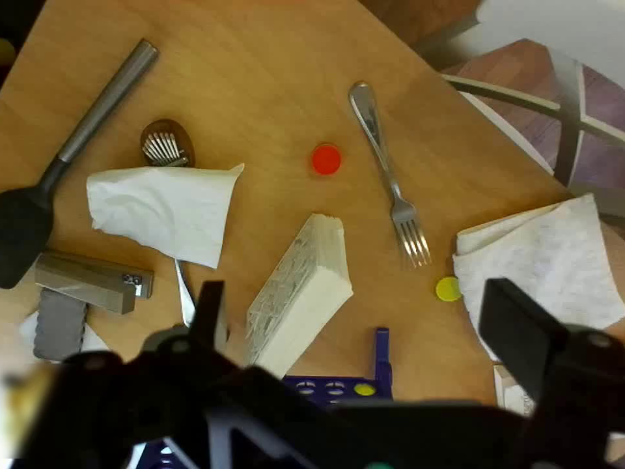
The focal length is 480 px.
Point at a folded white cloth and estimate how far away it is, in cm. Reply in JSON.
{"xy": [543, 260], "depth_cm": 52.4}
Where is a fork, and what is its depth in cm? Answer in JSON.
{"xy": [390, 176], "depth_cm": 52.2}
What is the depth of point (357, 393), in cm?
55.1
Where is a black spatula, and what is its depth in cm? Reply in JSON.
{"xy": [3, 234], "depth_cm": 56.0}
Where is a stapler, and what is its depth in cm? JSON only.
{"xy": [94, 280], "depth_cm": 55.9}
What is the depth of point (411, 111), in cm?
50.1
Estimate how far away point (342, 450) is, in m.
0.074
